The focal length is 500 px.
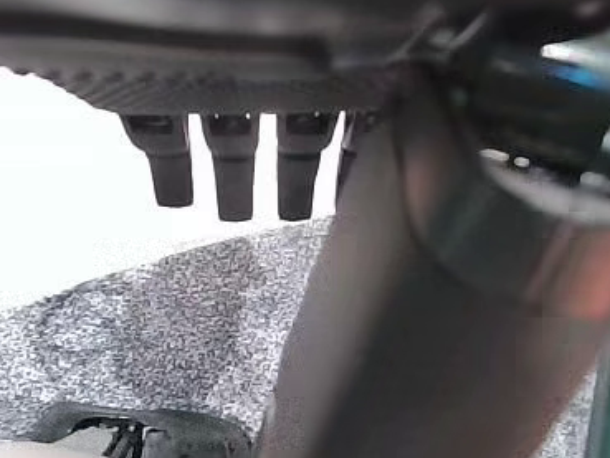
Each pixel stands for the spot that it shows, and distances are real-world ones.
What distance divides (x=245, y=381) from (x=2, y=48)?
0.43 metres

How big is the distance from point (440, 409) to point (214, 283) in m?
0.44

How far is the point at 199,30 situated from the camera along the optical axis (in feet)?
0.18

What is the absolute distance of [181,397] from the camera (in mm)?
442

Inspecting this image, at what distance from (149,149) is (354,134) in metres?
0.06

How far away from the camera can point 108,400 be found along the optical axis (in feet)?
1.40

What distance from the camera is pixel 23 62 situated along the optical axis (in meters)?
0.06

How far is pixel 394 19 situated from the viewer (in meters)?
0.05

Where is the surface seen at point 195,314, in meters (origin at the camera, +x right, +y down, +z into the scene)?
(-0.104, 0.082, 0.466)

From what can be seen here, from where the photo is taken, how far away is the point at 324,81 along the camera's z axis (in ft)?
0.21

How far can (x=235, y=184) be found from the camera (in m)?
0.17

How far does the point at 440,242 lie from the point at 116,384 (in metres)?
0.45

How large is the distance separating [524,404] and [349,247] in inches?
0.95

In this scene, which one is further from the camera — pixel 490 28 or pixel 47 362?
pixel 47 362

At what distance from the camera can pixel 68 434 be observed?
15.37 inches

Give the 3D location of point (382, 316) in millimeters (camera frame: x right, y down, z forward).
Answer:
(8, 9, 50)

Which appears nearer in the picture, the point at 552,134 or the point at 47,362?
the point at 552,134

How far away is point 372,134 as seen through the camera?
0.06 metres

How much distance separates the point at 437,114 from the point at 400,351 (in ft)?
0.08

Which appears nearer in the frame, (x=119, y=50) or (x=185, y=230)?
(x=119, y=50)

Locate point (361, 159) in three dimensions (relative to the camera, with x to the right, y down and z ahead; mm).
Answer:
(7, -9, 62)
